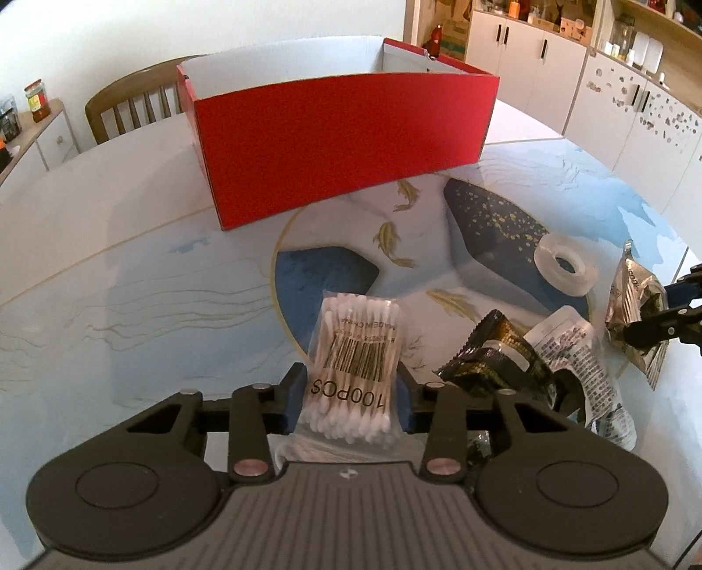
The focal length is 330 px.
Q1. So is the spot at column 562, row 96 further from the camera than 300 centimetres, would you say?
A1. No

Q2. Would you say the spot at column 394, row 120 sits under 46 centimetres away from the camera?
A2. Yes

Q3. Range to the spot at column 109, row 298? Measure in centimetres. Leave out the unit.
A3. 20.0

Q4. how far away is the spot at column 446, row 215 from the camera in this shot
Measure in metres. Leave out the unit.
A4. 0.267

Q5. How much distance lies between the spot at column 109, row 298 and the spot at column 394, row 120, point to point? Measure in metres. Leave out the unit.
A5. 0.263

